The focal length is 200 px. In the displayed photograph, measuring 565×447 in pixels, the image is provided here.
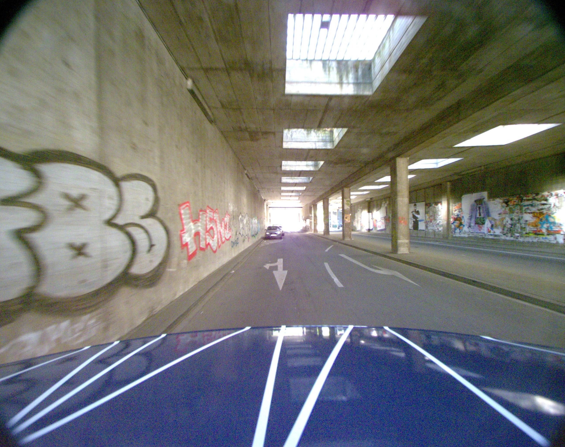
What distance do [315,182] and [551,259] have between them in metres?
12.6

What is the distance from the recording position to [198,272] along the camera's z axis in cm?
521

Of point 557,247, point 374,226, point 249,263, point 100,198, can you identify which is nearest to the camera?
point 100,198

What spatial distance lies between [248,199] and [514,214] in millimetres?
15767

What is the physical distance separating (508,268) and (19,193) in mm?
11204

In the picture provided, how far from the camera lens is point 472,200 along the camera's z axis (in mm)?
13727

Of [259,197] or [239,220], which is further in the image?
[259,197]

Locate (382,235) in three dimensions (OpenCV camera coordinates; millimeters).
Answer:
(12028, 1395, 23832)

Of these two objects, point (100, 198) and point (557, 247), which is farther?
point (557, 247)

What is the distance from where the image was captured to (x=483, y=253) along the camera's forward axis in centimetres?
991

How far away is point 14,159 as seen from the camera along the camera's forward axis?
1.66m

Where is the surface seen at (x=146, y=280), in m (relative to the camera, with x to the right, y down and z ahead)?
(-2.18, 0.90, 3.19)

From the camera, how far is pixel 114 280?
259cm

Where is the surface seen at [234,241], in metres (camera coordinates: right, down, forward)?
(-2.25, 0.84, 9.30)

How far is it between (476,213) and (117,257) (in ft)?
62.0

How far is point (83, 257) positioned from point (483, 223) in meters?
18.8

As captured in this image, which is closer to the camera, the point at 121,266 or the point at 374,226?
the point at 121,266

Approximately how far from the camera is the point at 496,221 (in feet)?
40.1

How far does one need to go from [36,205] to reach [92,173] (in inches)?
27.0

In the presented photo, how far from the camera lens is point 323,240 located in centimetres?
1823

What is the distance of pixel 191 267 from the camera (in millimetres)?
4835

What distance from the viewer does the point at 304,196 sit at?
24066 millimetres

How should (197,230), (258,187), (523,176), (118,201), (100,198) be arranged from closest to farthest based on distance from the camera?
(100,198) → (118,201) → (197,230) → (523,176) → (258,187)
